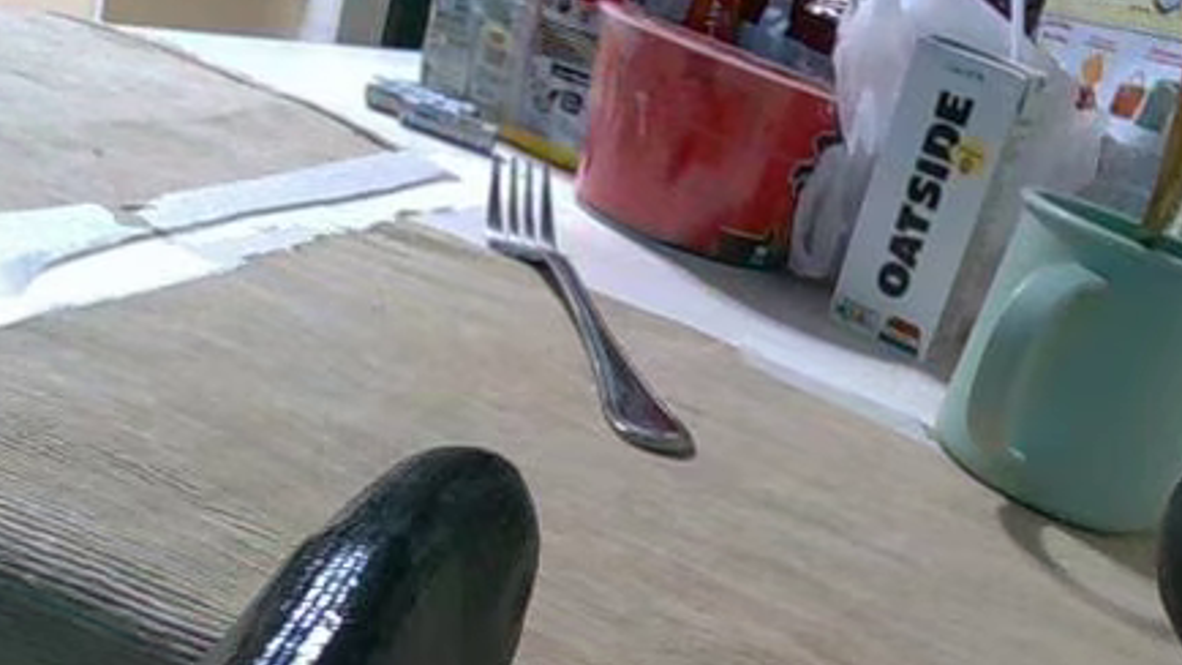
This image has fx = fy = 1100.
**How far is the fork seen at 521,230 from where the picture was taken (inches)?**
The camera is 15.5 in from the fork seen at 521,230.

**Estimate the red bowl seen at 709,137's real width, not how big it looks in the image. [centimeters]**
Around 10.0 cm, I'd say.

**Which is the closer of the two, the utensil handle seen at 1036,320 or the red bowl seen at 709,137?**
It looks like the utensil handle is nearer.

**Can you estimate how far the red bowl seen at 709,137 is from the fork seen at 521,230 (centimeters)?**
approx 10.0 cm

